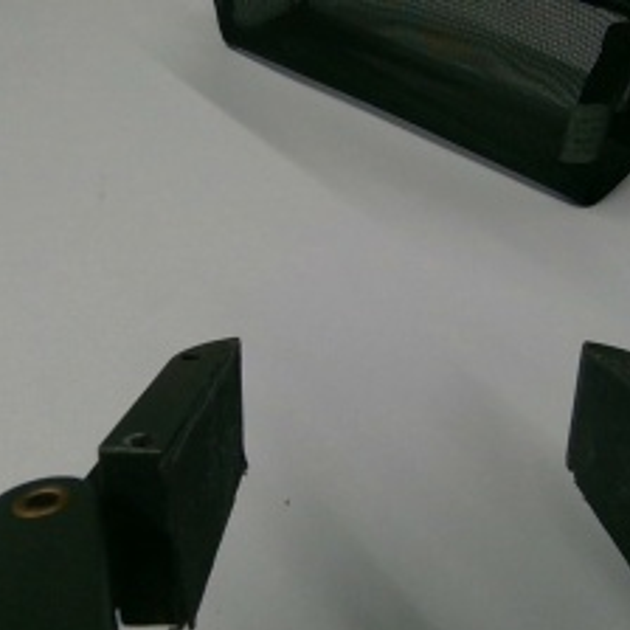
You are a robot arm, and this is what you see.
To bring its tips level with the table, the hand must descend 57 mm.
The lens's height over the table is 151 mm.
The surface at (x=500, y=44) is 45 mm above the table.
